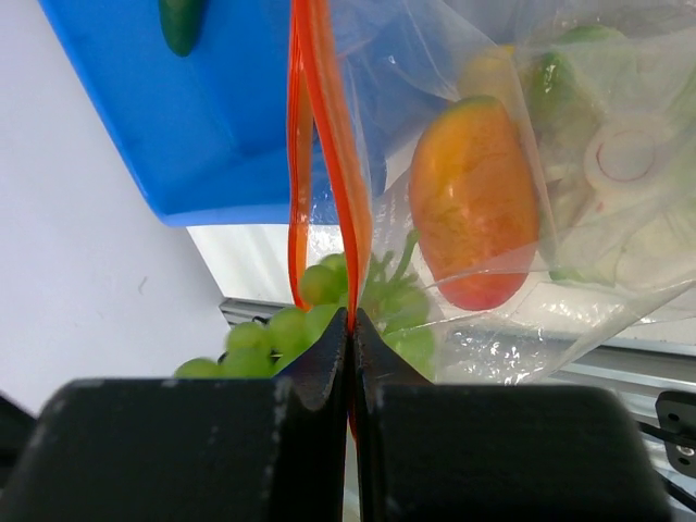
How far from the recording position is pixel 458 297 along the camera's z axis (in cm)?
21.4

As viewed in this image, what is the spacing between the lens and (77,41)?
0.436 meters

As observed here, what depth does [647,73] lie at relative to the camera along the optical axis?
21.7 cm

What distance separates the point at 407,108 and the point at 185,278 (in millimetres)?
783

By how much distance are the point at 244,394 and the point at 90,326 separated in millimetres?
902

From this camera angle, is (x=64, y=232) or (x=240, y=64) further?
(x=64, y=232)

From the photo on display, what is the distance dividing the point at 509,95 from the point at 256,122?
340mm

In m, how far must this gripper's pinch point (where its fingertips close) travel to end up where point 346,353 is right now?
0.046

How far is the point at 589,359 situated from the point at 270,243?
43.7 centimetres

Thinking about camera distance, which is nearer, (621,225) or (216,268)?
(621,225)

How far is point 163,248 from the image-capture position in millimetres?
878

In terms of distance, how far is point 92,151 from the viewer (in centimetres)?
80.3

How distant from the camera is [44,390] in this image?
2.446ft

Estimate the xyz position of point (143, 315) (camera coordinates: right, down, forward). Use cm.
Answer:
(-40.8, 12.4, 85.0)

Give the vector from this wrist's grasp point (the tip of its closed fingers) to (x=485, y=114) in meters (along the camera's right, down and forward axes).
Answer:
(0.070, -0.086, 0.062)

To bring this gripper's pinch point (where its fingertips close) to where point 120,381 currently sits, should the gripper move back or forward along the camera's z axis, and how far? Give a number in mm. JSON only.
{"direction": "back", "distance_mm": 115}

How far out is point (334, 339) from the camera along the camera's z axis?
109mm

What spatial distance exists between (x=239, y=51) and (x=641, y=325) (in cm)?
44.7

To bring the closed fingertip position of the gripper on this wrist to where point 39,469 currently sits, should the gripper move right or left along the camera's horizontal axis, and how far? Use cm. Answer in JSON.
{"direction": "left", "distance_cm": 2.1}

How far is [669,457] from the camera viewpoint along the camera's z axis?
31mm

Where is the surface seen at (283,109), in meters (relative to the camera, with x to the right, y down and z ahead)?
(-0.068, -0.153, 0.452)

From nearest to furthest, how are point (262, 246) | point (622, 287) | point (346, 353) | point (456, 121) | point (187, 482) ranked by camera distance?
point (187, 482) < point (346, 353) < point (456, 121) < point (622, 287) < point (262, 246)

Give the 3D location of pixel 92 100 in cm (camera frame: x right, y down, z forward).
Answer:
(-27.1, -16.3, 45.6)

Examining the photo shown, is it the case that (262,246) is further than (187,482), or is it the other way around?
(262,246)

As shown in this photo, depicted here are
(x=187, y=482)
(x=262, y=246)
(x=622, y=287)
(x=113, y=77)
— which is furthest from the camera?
(x=262, y=246)

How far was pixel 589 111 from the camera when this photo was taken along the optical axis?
22.8 centimetres

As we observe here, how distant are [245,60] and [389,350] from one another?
44.2 cm
